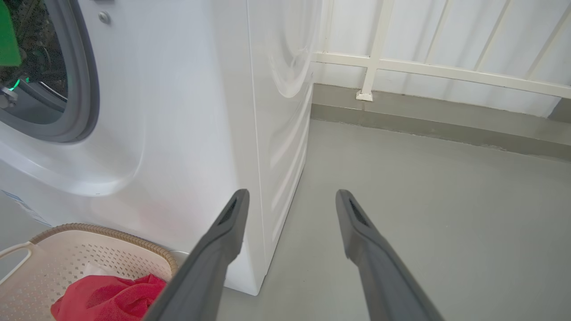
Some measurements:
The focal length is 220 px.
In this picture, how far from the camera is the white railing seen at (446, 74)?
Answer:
Roughly 35.6 in
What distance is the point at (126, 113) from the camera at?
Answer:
Roughly 8.7 in
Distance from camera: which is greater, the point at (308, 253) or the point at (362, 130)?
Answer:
The point at (362, 130)
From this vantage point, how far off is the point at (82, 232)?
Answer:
Roughly 15.3 in
